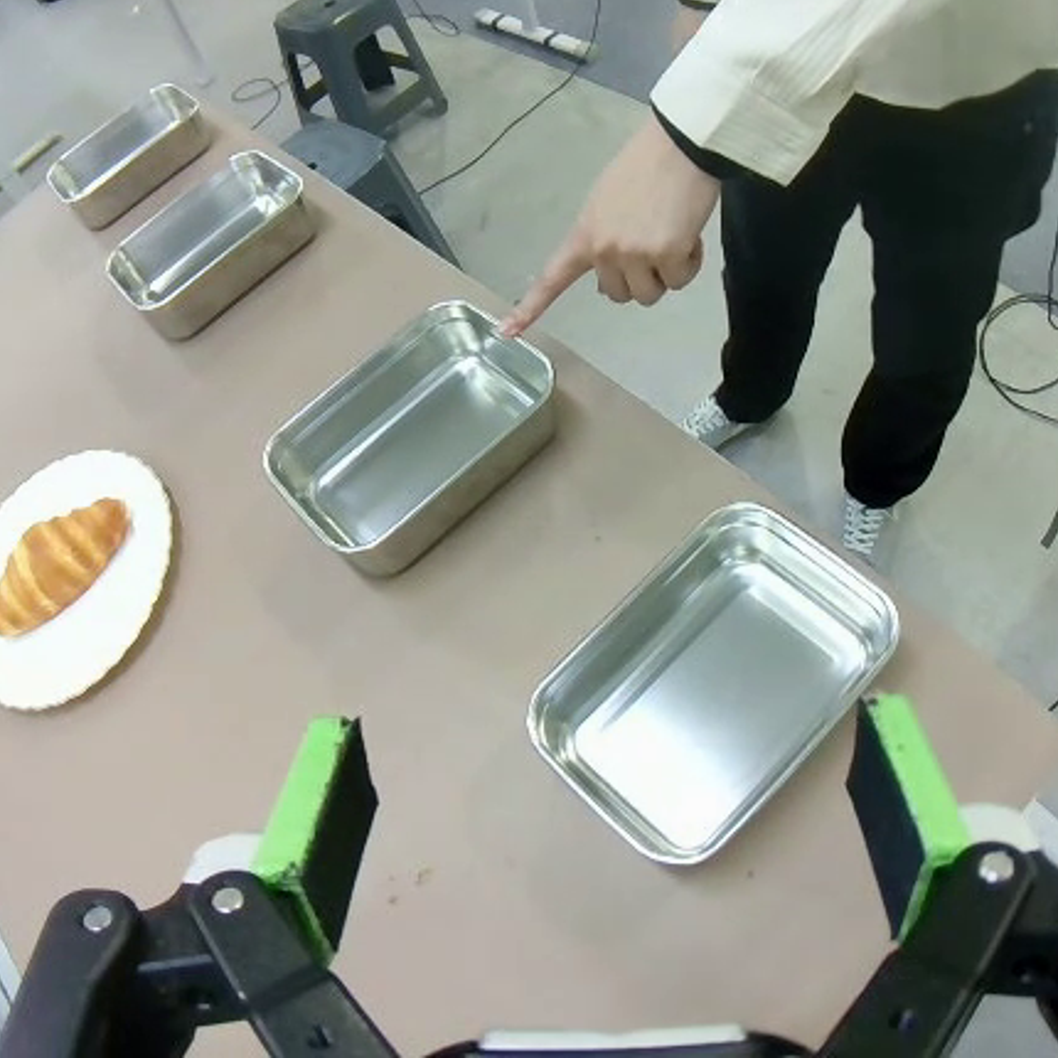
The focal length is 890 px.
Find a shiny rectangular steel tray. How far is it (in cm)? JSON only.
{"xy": [724, 670], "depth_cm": 50.1}
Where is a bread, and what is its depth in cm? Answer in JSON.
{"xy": [62, 554], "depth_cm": 59.6}
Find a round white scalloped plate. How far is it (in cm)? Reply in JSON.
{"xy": [35, 670], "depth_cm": 57.3}
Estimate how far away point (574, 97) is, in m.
2.318
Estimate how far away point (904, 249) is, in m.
0.893
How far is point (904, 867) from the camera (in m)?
0.103
